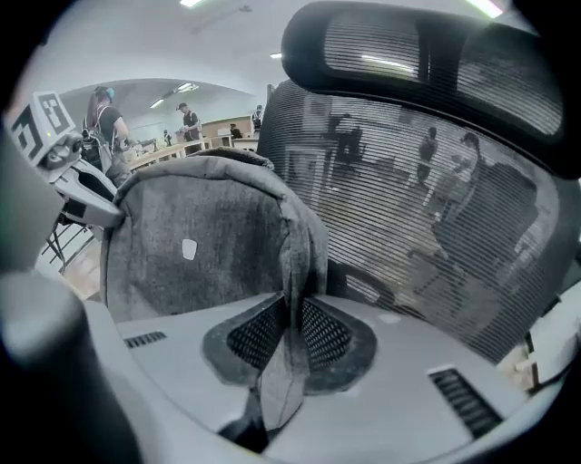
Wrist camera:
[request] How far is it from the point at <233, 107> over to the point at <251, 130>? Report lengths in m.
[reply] About 1.221m, straight-line.
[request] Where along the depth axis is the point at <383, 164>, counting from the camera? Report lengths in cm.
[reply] I'd estimate 12.7cm.
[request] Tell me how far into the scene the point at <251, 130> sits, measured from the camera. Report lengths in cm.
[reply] About 432.2cm from the camera.
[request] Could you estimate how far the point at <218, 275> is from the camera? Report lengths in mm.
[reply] About 128mm from the camera.
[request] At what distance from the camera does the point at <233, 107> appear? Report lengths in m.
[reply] The point at <233, 107> sits about 3.910m away.
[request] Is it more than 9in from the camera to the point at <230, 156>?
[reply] no
